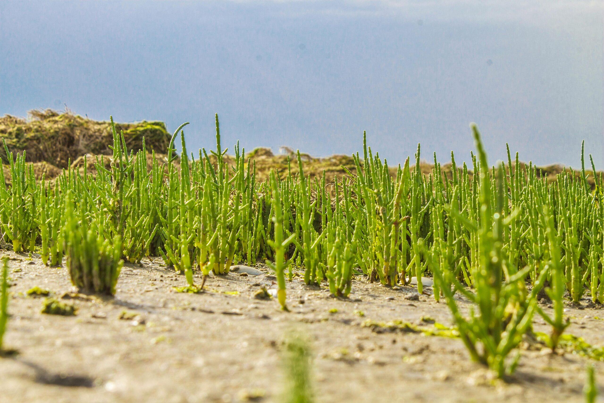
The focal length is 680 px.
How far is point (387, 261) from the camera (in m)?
0.800
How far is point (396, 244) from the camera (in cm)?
80.2
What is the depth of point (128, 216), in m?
0.855
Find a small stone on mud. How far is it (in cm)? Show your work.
Location: (246, 270)
Opposite edges: (231, 267), (264, 273)
Size in the image = sqrt((264 - 231)^2 + (273 - 267)^2) = 34 px
Actual size ≈ 4.4 cm
Depth = focal length * actual size / size in the image = 680 * 4.4 / 34 = 88.0 cm
